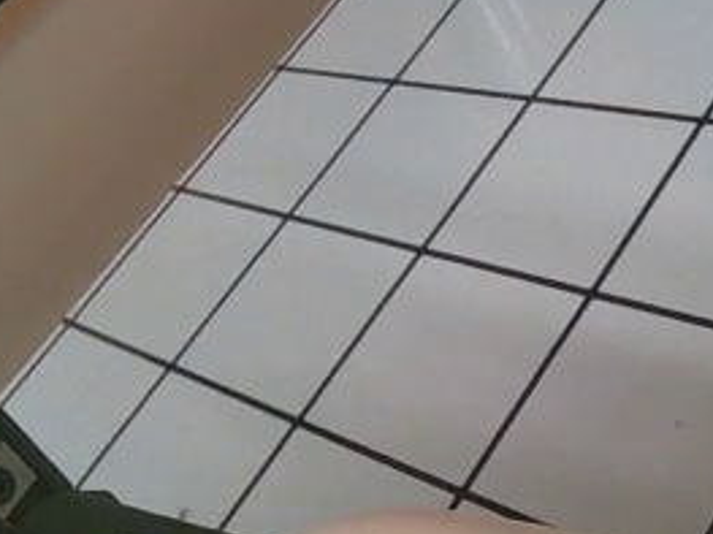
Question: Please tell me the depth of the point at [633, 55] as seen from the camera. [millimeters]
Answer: 526 millimeters.

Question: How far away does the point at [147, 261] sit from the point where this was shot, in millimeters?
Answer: 627 millimeters.

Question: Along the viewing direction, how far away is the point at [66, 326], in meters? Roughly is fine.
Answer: 0.63 meters.

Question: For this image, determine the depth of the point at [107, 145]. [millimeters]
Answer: 710 millimeters.

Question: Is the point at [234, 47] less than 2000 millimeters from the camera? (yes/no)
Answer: Yes.

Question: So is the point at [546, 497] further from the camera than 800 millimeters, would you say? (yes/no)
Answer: No.

